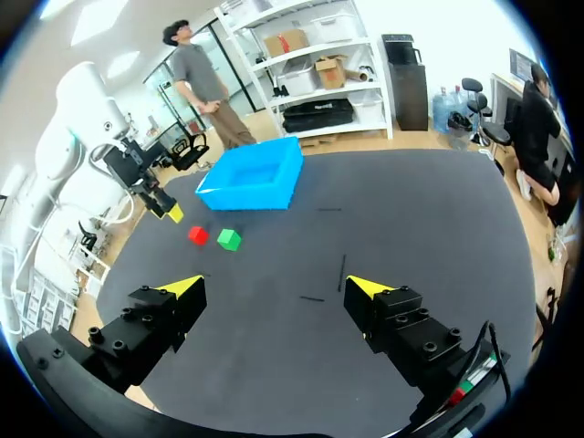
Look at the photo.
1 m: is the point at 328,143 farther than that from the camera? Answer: yes
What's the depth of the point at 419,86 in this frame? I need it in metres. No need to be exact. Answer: The depth is 1.08 m.
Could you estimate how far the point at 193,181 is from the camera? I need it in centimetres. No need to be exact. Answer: Roughly 66 cm from the viewpoint.
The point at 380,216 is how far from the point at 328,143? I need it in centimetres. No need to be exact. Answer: My estimate is 165 cm.
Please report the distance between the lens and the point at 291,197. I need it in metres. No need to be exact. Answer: Approximately 0.40 m.
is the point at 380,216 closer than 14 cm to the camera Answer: no
